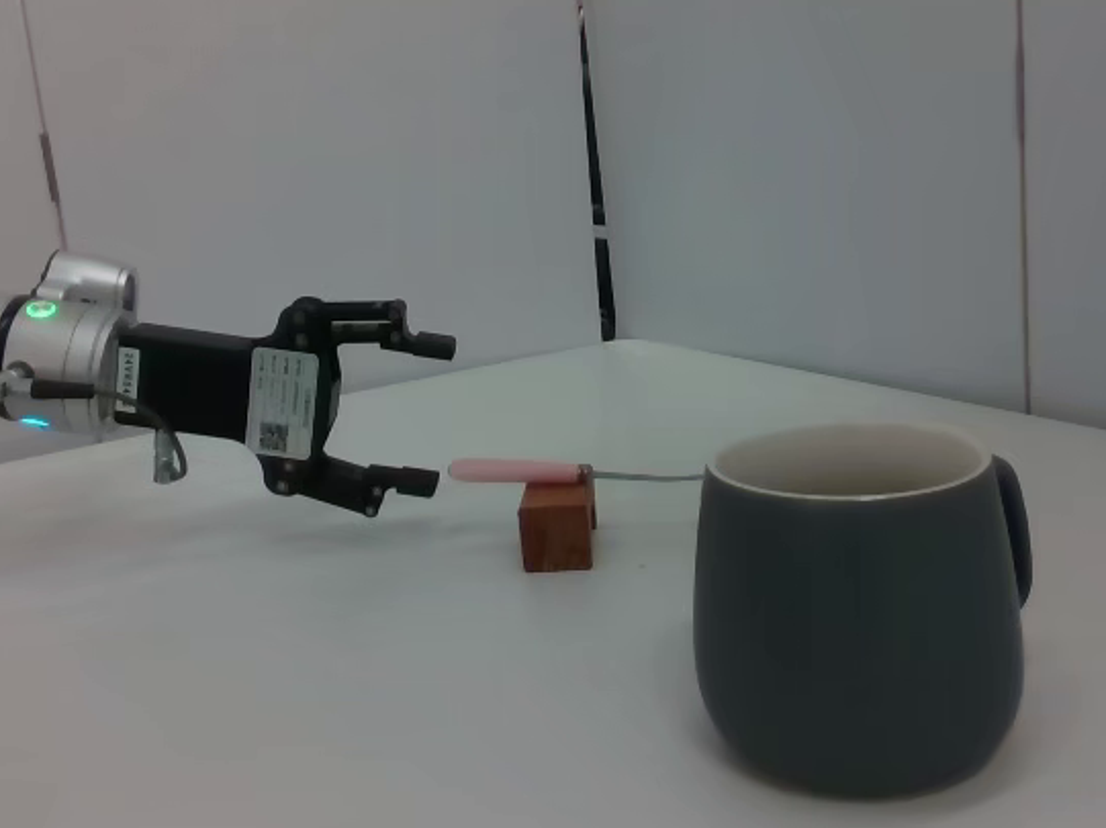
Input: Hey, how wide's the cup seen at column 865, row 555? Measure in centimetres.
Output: 8.9
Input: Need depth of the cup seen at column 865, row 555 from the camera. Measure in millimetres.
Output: 322
